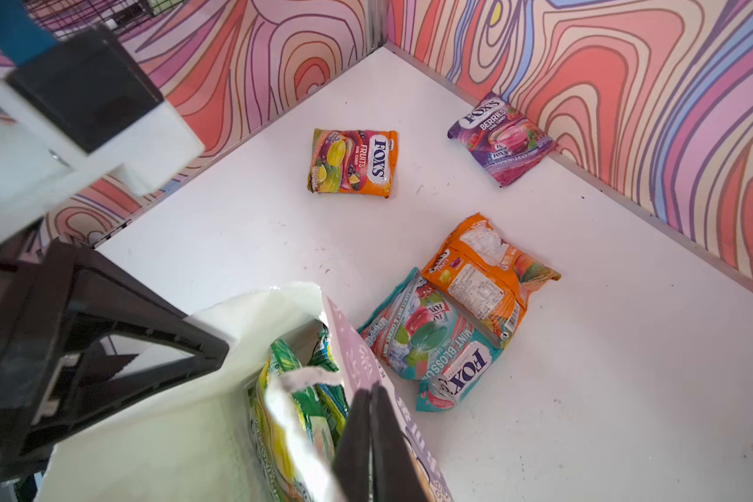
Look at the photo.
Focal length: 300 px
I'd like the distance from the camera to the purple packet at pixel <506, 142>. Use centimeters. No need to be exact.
about 50 cm
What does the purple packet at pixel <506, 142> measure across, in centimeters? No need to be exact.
about 14 cm
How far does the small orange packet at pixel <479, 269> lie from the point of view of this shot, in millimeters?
about 393 mm
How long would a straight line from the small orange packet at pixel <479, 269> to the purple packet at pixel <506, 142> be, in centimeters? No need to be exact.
about 23 cm
